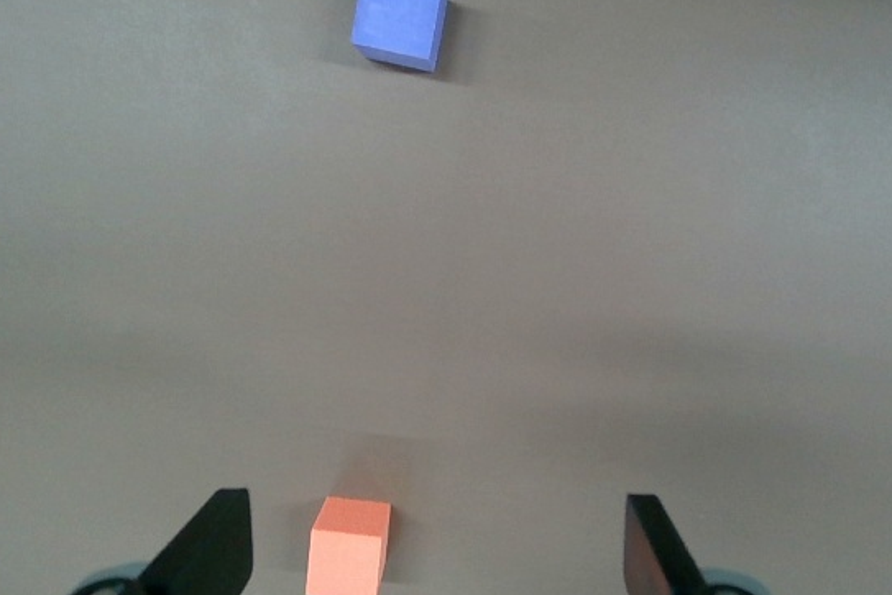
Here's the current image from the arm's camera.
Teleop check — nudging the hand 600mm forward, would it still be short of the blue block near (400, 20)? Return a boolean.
false
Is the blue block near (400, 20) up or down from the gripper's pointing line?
You'd move up.
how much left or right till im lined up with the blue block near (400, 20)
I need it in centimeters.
About 4.9cm left, I think.
